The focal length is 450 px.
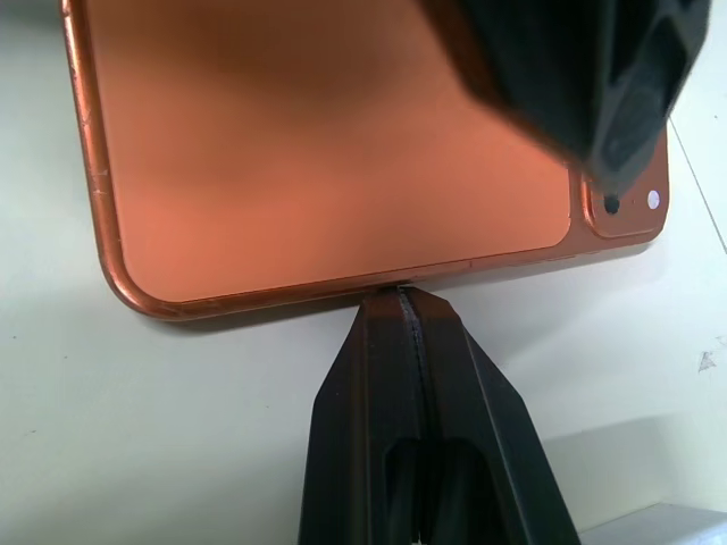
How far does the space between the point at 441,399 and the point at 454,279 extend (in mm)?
55

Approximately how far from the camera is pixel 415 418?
2.33 inches

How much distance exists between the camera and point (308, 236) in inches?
3.33

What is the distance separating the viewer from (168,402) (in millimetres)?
88

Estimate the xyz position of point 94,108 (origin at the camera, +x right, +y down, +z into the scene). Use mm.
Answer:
(-44, -27, 74)

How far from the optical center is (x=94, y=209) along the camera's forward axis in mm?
76

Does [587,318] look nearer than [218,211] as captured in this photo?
No

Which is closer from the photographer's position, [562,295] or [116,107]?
[116,107]

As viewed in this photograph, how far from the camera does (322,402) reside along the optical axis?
65 millimetres

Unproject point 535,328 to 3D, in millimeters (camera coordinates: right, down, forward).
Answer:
(46, 15, 116)

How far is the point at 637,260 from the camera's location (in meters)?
0.135

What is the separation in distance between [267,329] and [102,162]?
44mm

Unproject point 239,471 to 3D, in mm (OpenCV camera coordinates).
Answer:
(-23, 39, 88)

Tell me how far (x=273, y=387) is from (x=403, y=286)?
0.034 metres

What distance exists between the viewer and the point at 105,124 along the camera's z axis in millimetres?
75

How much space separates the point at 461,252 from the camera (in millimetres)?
95

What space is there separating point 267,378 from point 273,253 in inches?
1.11

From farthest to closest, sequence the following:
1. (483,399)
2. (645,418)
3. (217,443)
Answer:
(645,418) > (217,443) > (483,399)

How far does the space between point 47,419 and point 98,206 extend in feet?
0.133

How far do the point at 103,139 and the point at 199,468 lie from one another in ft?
0.206

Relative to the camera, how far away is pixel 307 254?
0.278 feet

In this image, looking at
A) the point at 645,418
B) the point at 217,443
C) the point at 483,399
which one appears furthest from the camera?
the point at 645,418

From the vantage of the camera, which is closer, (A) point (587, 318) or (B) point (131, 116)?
(B) point (131, 116)
